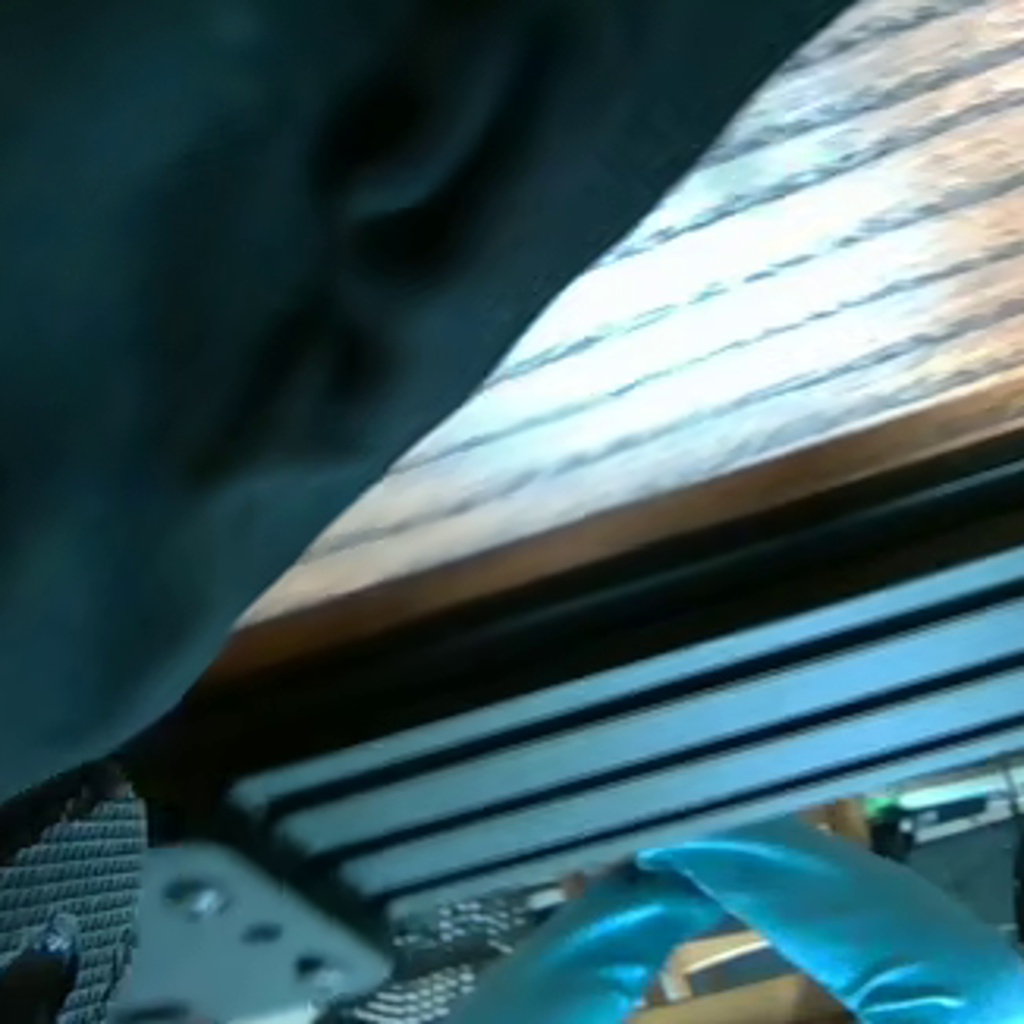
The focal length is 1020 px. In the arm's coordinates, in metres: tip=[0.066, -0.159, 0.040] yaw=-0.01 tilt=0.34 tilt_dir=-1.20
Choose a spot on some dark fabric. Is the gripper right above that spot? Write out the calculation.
Dark fabric: at (117, 243)
Spot straight below the gripper: (530, 442)
Error right in the picture ≈ -0.040 m
Error up in the picture ≈ 0.035 m
Picture right, in the arm's axes = (cos(yaw), sin(yaw)) = (cos(-0.01), sin(-0.01)) = (1.000, -0.010)
Picture up, in the arm's axes = (-sin(yaw), cos(yaw)) = (0.010, 1.000)
Move = error right × picture right + error up × picture up = -0.040 × (1.000, -0.010) + 0.035 × (0.010, 1.000) = (-0.040, 0.035) m
Goal = tip + move = (0.066, -0.159) + (-0.040, 0.035) = (0.026, -0.124) m
Length of the move = √((-0.040)² + 0.035²) = 0.053 m
Lined up (within 0.02 m)? 0.053 ≥ 0.02, so no
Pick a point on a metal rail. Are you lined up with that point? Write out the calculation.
Metal rail: at (837, 683)
Spot straight below the gripper: (530, 442)
Error right in the picture ≈ 0.044 m
Error up in the picture ≈ -0.043 m
Picture right, in the arm's axes = (cos(yaw), sin(yaw)) = (cos(-0.01), sin(-0.01)) = (1.000, -0.010)
Picture up, in the arm's axes = (-sin(yaw), cos(yaw)) = (0.010, 1.000)
Move = error right × picture right + error up × picture up = 0.044 × (1.000, -0.010) + (-0.043) × (0.010, 1.000) = (0.044, -0.043) m
Goal = tip + move = (0.066, -0.159) + (0.044, -0.043) = (0.110, -0.202) m
Length of the move = √(0.044² + (-0.043)²) = 0.062 m
Lined up (within 0.02 m)? 0.062 ≥ 0.02, so no
